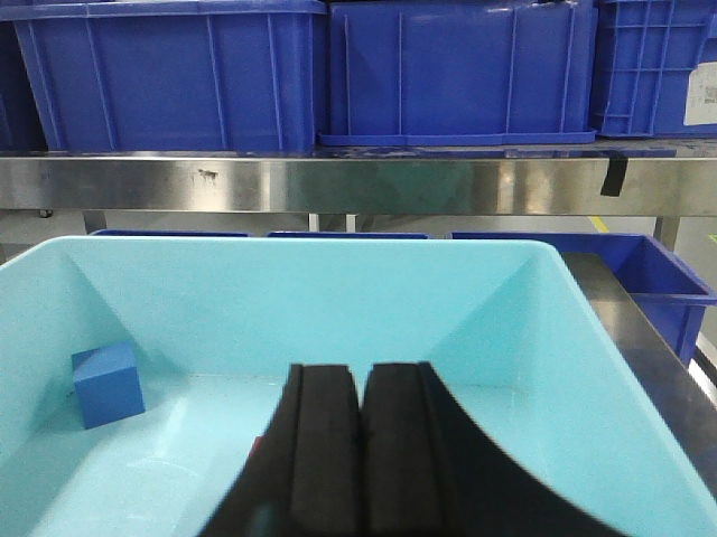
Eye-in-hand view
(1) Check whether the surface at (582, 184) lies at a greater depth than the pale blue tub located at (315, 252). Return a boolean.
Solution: True
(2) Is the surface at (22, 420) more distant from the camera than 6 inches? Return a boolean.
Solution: True
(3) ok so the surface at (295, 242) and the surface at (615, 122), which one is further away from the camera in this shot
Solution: The surface at (615, 122)
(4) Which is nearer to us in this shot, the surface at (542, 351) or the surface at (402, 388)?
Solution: The surface at (402, 388)
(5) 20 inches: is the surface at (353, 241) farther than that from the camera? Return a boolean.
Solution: False
